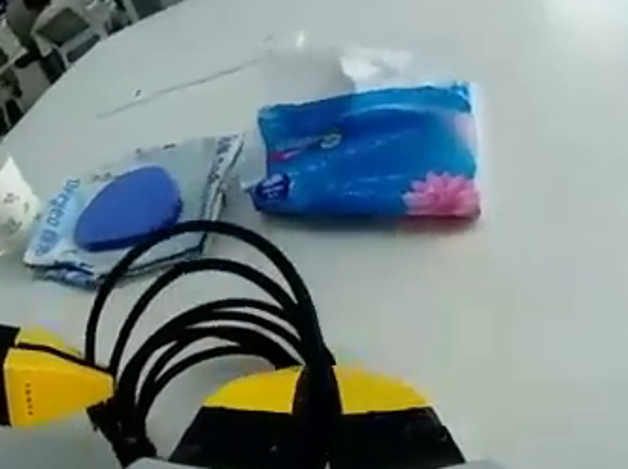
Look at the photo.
### Is the blue tissue pack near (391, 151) more than 4.6cm wide from edge to edge? True or false?
true

### What camera-frame translation would place the blue tissue pack near (391, 151) exactly where the white paper cup near (0, 202) is (left/right, up/down, forward/back)?
left 33.3cm, down 3.2cm, forward 7.9cm

